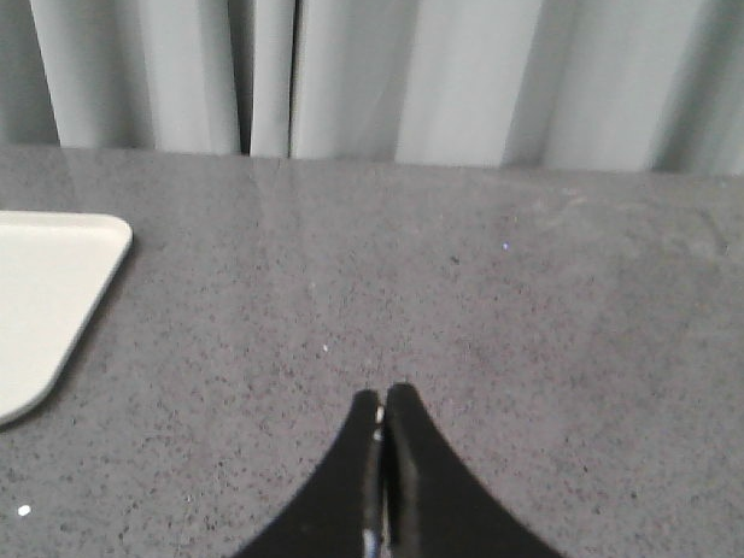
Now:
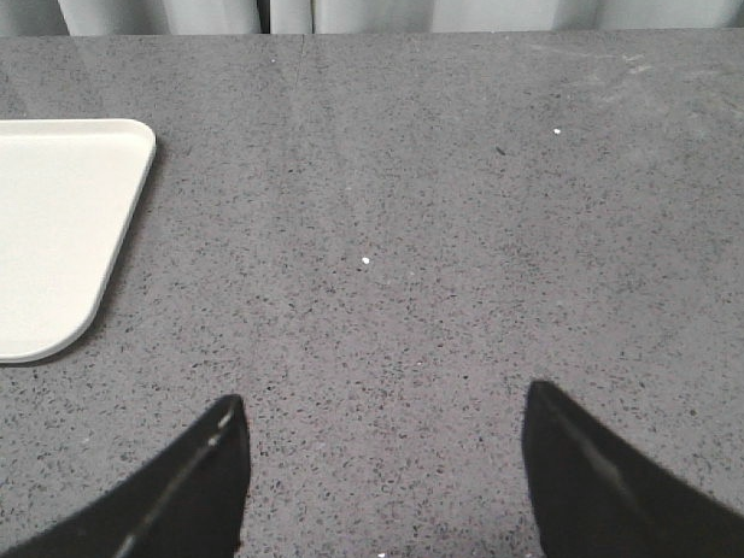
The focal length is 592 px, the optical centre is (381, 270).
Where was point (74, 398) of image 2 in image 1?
[18, 467]
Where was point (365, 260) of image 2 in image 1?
[325, 348]
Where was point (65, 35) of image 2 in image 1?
[56, 144]
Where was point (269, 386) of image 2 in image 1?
[221, 461]
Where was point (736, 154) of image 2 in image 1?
[664, 272]
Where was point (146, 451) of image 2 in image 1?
[88, 522]
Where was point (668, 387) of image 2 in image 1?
[610, 472]
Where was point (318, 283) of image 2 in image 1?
[278, 367]
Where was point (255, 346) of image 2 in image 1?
[210, 423]
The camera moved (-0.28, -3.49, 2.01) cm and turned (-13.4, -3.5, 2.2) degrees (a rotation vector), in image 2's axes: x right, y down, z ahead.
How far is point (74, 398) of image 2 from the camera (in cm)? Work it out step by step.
Match in image 1: (18, 467)
Lens distortion: small
Without the rotation = (18, 467) rotated by (13.4, 3.5, -2.2) degrees = (87, 330)
Shift in y = 330 - 398 = -68 px
Pixels from centre = 330 - 270 = 60 px
Depth = (focal length * move down - pixels from centre * move ahead) / shift = (592 * (-3.49) - 60 * 2.01) / (-68) = (-2066.08 - 120.6) / (-68) = -2186.68 / (-68) = 32.2 cm
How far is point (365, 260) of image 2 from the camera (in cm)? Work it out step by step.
Match in image 1: (325, 348)
Lens distortion: small
Without the rotation = (325, 348) rotated by (13.4, 3.5, -2.2) degrees = (362, 210)
Shift in y = 210 - 260 = -50 px
Pixels from centre = 210 - 270 = -60 px
Depth = (focal length * move down - pixels from centre * move ahead) / shift = (592 * (-3.49) - (-60) * 2.01) / (-50) = (-2066.08 - (-120.6)) / (-50) = -1945.48 / (-50) = 38.9 cm
